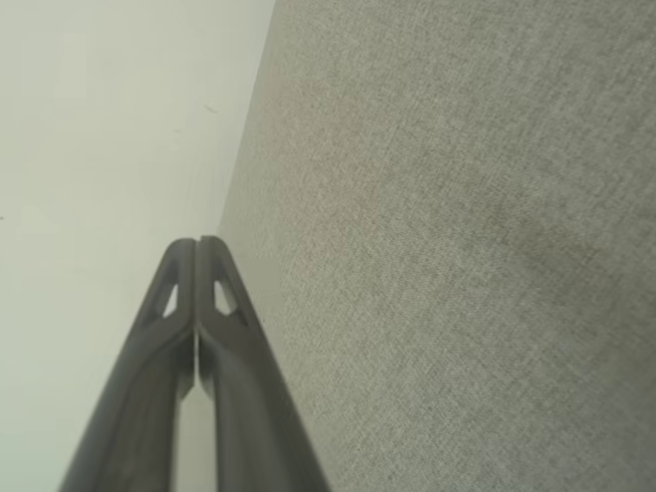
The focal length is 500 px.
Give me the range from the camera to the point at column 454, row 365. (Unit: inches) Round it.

7in

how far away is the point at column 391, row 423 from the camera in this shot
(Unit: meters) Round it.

0.21m

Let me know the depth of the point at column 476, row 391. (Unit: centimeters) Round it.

18cm

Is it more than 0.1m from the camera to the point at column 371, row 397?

yes

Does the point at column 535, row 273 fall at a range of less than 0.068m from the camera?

no

